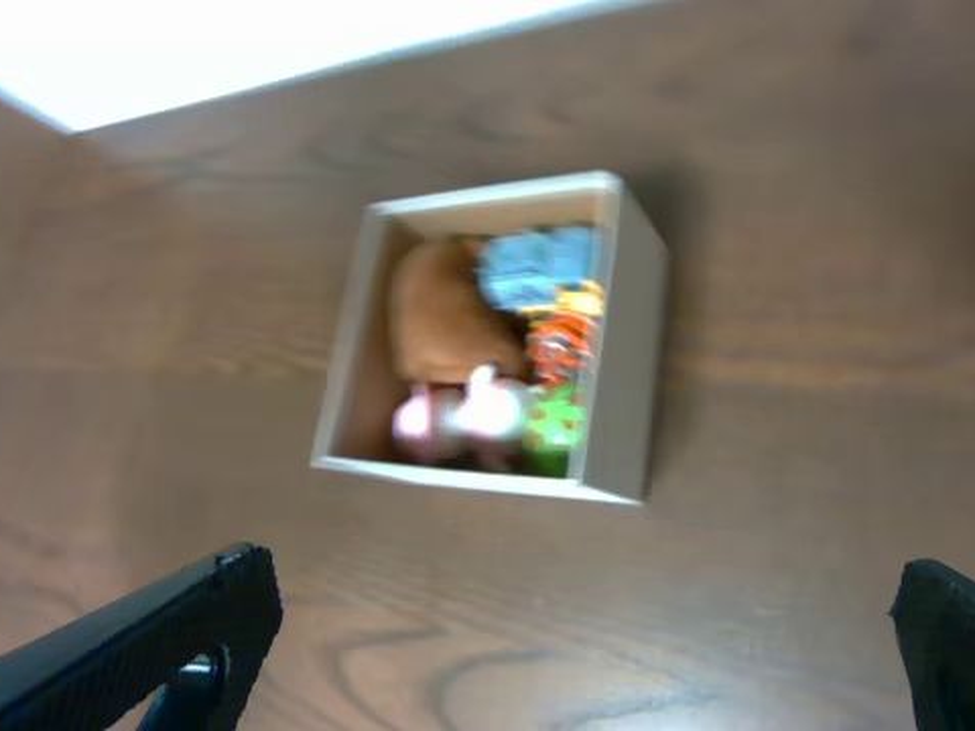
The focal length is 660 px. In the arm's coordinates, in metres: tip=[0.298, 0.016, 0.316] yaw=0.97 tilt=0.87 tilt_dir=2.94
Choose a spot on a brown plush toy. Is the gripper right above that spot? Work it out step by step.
Brown plush toy: at (453, 336)
Where the gripper would land: (820, 610)
Gap right in the picture ≈ -0.207 m
Gap up in the picture ≈ 0.171 m
Picture right, in the arm's axes = (cos(yaw), sin(yaw)) = (cos(0.97), sin(0.97)) = (0.565, 0.825)
Picture up, in the arm's axes = (-sin(yaw), cos(yaw)) = (-0.825, 0.565)
Move = gap right · picture right + gap up · picture up = -0.207 · (0.565, 0.825) + 0.171 · (-0.825, 0.565) = (-0.258, -0.074) m
Goal = tip + move = (0.298, 0.016) + (-0.258, -0.074) = (0.040, -0.058) m
Length of the move = √((-0.258)² + (-0.074)²) = 0.268 m
Lined up (within 0.02 m)? 0.268 ≥ 0.02, so no
